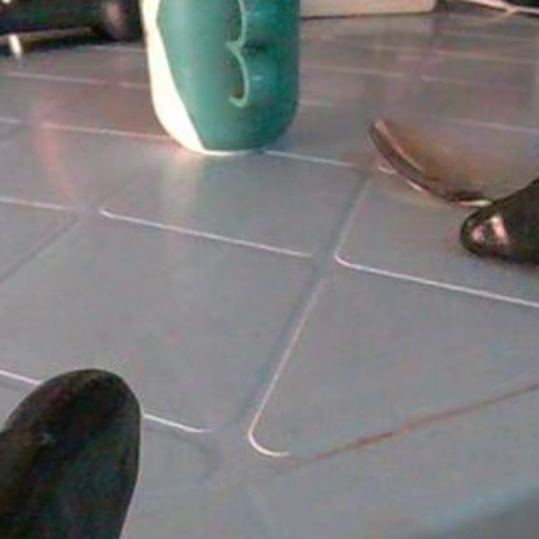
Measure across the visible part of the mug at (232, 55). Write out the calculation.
Real span ≈ 7.3 cm
Edge pixels: (147, 55), (298, 55)
Span in the image = 298 - 147 = 151 px
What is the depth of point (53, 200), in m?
0.31
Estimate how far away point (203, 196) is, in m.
0.31
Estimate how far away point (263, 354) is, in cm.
20.7
